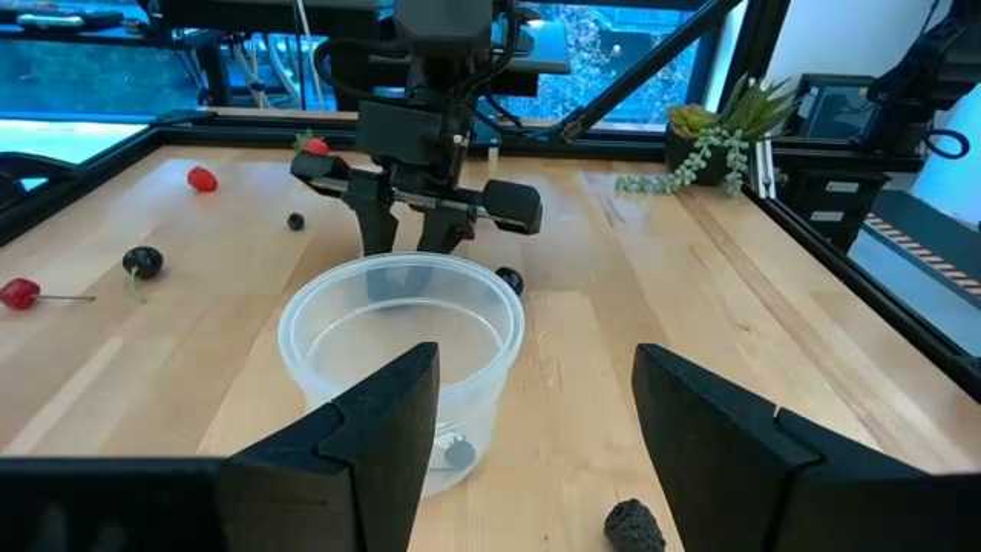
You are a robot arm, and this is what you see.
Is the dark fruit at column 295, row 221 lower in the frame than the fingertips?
no

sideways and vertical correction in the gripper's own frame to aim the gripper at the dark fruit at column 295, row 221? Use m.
0.194 to the left, then 0.048 down

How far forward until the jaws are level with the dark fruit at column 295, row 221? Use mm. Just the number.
348

